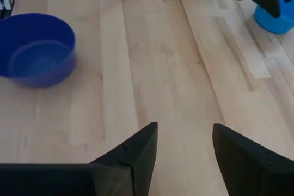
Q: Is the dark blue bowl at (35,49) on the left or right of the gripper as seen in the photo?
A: left
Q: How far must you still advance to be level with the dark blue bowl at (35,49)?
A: about 22.2 cm
